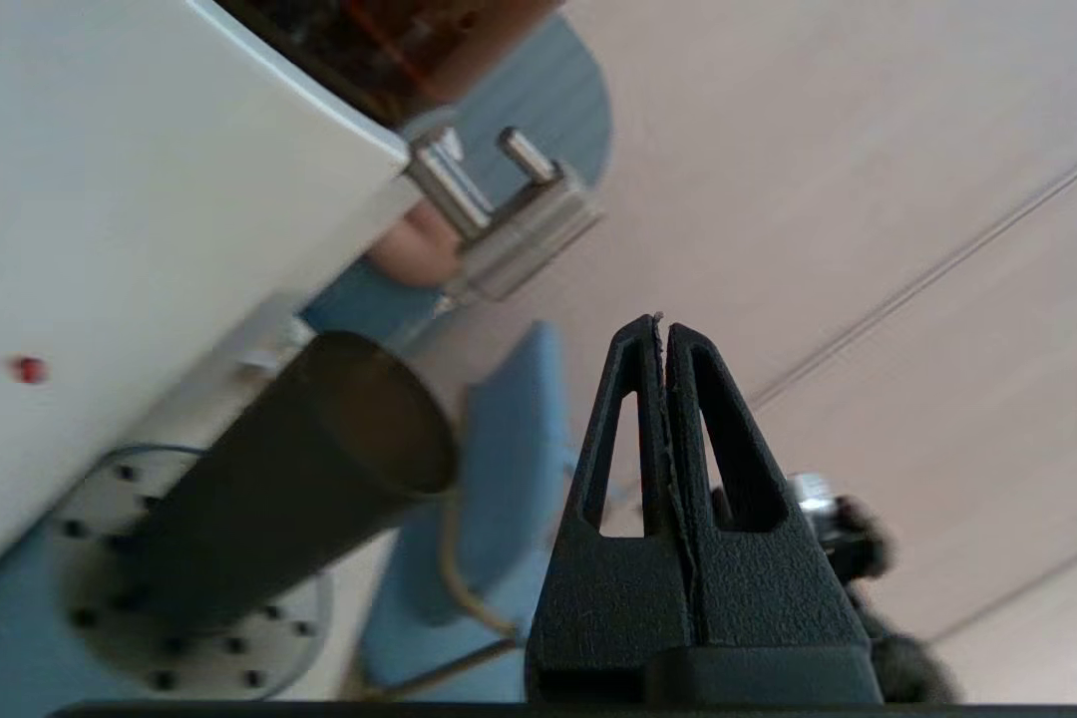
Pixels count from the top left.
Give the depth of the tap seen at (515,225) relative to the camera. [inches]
8.7 inches or so.

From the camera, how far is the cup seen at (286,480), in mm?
Depth: 232 millimeters.

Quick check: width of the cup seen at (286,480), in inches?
Something like 2.6 inches.

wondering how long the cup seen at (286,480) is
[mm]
Roughly 141 millimeters.

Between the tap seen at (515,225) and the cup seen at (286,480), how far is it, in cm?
About 12.2 centimeters, straight-line.

